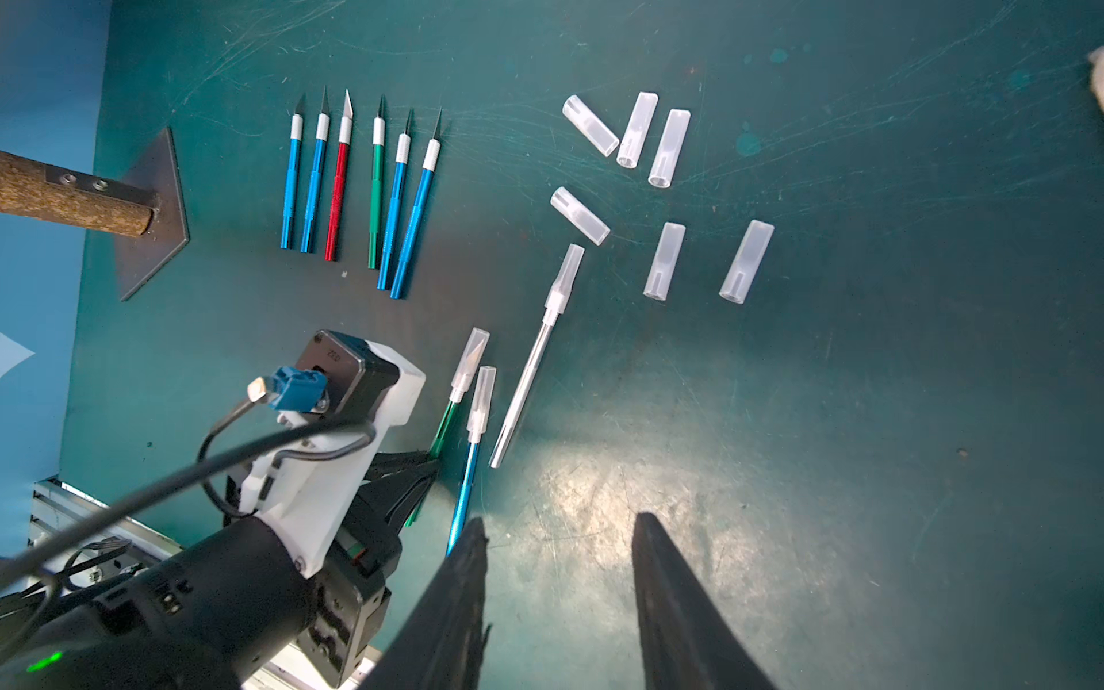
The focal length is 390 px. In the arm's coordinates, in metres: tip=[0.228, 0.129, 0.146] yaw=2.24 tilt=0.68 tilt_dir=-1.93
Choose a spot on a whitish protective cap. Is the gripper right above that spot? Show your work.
Whitish protective cap: pixel (753, 248)
Spot straight below the gripper: (647, 445)
Gap right in the picture ~ 0.057 m
Gap up in the picture ~ 0.100 m
Picture right, in the arm's axes = (cos(yaw), sin(yaw)) = (cos(2.24), sin(2.24)) = (-0.620, 0.784)
Picture up, in the arm's axes = (-sin(yaw), cos(yaw)) = (-0.784, -0.620)
Move = gap right * picture right + gap up * picture up = 0.057 * (-0.620, 0.784) + 0.100 * (-0.784, -0.620) = (-0.114, -0.017) m
New position = tip + move = (0.228, 0.129) + (-0.114, -0.017) = (0.114, 0.112) m
Length of the move = sqrt((-0.114)**2 + (-0.017)**2) = 0.115 m
Lined up (within 0.02 m)? 0.115 >= 0.02, so no
